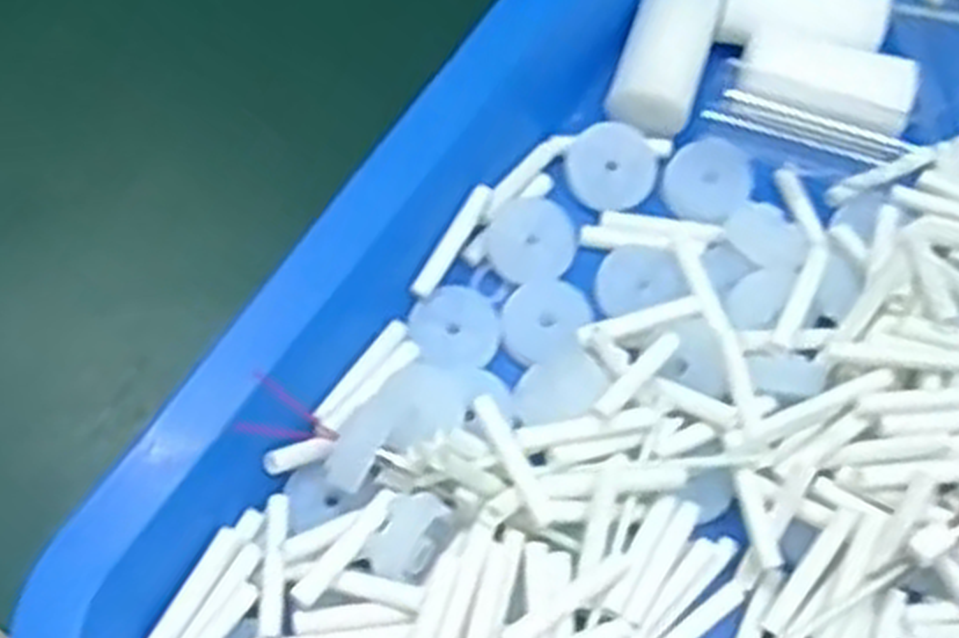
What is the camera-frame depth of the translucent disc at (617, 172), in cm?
28.3
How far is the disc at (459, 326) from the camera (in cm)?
26.9
